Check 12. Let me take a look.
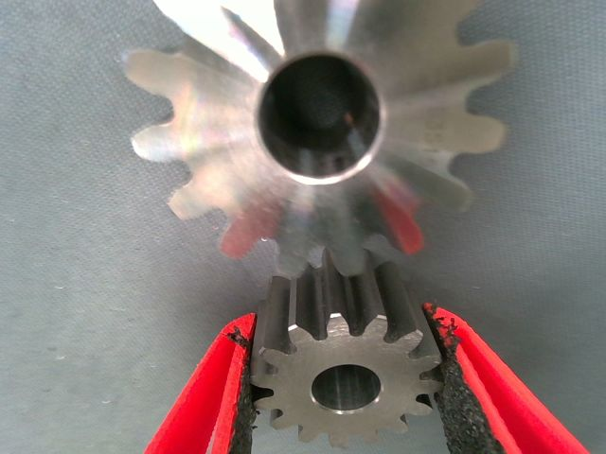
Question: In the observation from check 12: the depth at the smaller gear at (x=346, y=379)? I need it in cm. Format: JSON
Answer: {"result_cm": 8.5}

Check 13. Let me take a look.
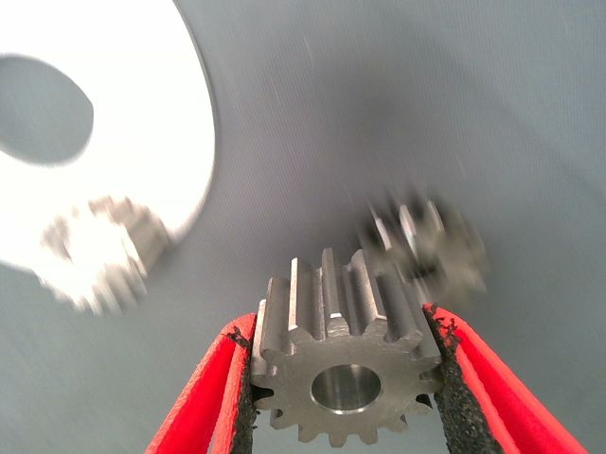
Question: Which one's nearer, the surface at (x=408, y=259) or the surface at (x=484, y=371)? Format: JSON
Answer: {"result": "surface at (x=484, y=371)"}

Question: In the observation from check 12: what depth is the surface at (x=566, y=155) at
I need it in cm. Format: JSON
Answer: {"result_cm": 8.2}

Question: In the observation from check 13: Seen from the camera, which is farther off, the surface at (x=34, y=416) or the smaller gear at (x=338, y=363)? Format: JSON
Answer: {"result": "surface at (x=34, y=416)"}

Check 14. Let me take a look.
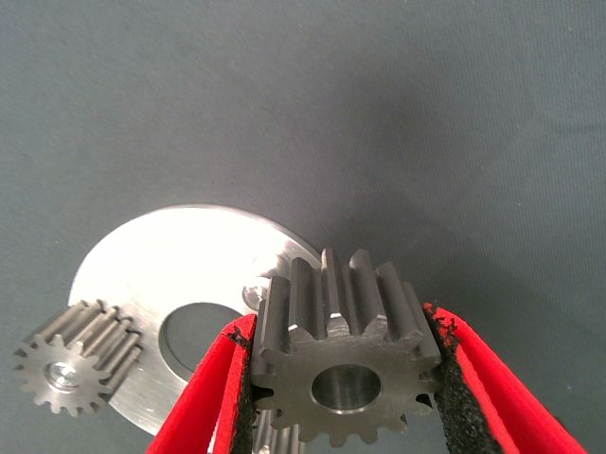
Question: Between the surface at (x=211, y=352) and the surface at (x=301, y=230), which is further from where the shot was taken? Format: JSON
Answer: {"result": "surface at (x=301, y=230)"}

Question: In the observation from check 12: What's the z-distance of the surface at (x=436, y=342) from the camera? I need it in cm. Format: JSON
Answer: {"result_cm": 7.9}

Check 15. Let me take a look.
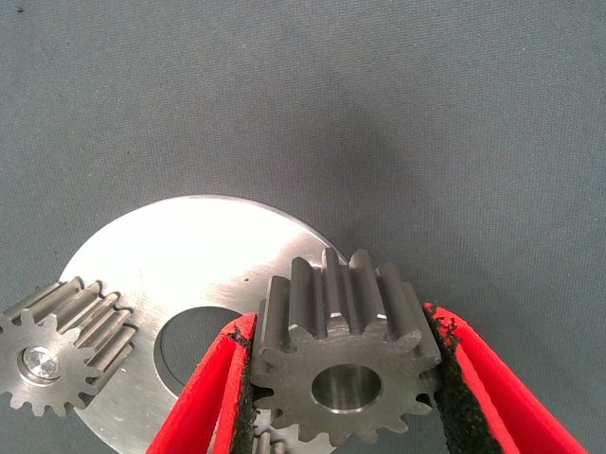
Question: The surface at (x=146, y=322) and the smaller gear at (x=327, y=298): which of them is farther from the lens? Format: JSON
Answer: {"result": "surface at (x=146, y=322)"}

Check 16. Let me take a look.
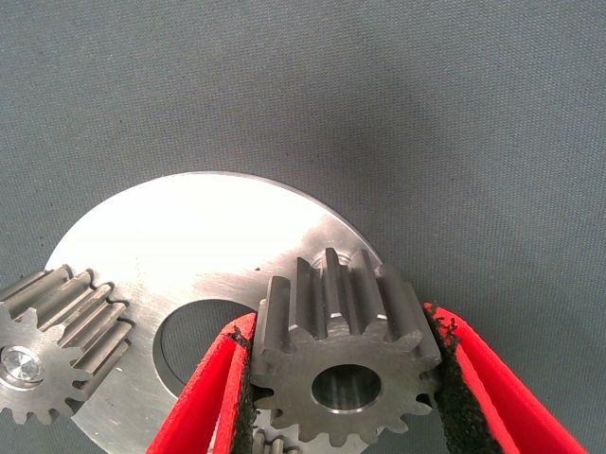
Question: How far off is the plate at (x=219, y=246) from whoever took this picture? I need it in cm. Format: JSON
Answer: {"result_cm": 11.6}

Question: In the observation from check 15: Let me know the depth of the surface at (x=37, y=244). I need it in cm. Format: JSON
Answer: {"result_cm": 14.2}

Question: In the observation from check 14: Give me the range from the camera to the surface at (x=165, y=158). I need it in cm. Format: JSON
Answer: {"result_cm": 14.3}

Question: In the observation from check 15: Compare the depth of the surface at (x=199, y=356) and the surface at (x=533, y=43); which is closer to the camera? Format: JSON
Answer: {"result": "surface at (x=533, y=43)"}

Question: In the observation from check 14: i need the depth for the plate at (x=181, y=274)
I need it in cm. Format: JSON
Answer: {"result_cm": 15.4}

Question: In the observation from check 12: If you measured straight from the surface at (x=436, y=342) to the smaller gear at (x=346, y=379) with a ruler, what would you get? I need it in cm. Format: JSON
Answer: {"result_cm": 2.3}

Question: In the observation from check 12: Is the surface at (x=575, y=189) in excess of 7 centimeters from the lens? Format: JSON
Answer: {"result": true}

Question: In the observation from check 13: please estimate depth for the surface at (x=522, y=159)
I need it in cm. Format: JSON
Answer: {"result_cm": 15.0}

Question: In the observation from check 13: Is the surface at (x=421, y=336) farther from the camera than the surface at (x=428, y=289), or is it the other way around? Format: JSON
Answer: {"result": "surface at (x=428, y=289)"}

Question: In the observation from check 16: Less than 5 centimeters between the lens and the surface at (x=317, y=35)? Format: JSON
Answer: {"result": false}

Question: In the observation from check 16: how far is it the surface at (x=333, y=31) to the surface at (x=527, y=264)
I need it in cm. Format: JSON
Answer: {"result_cm": 9.8}

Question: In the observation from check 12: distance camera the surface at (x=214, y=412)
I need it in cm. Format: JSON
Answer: {"result_cm": 7.1}

